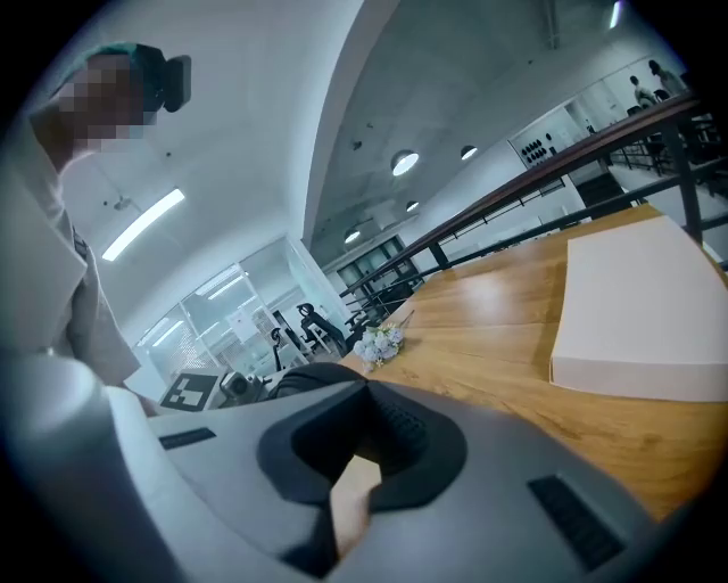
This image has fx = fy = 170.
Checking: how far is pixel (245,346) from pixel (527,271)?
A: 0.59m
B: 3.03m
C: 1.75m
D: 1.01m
B
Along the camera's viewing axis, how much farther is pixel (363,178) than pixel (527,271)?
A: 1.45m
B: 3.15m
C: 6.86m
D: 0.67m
B
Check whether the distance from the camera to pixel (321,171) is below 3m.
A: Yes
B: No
A
